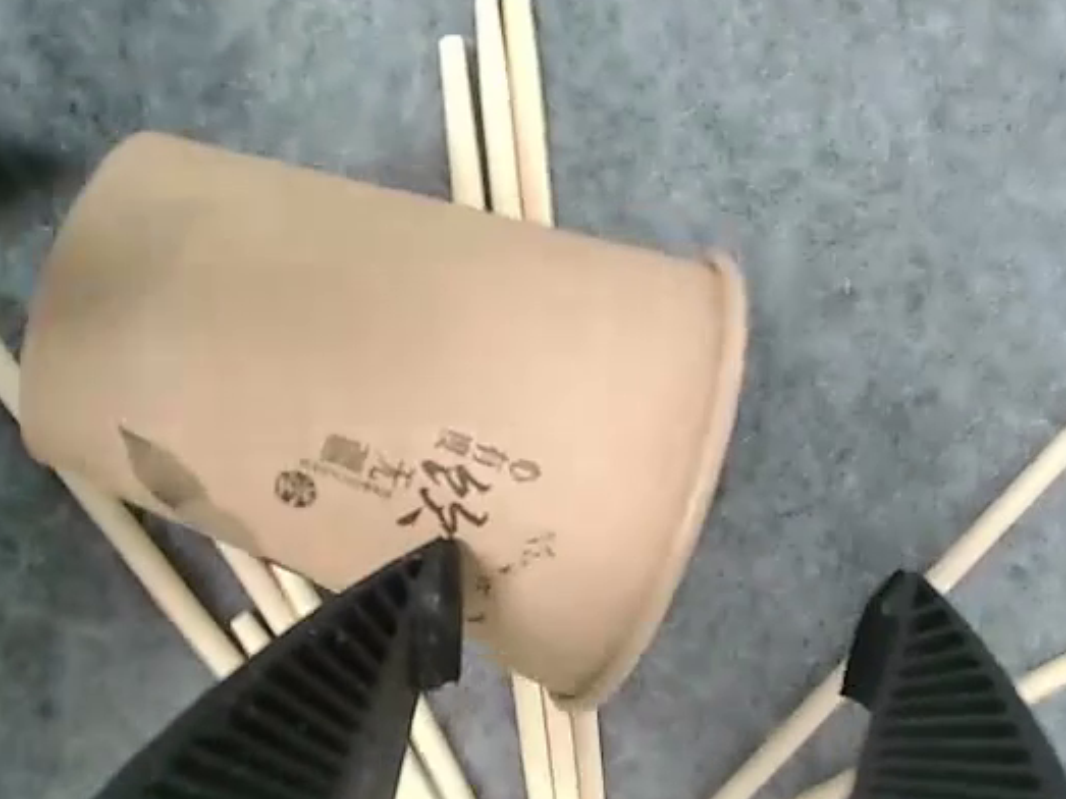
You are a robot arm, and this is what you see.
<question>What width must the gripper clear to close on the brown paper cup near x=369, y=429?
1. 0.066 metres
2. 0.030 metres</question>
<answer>1. 0.066 metres</answer>
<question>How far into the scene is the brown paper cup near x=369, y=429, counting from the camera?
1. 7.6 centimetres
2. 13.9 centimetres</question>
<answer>2. 13.9 centimetres</answer>
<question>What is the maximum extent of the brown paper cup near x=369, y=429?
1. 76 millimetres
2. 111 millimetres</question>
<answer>2. 111 millimetres</answer>
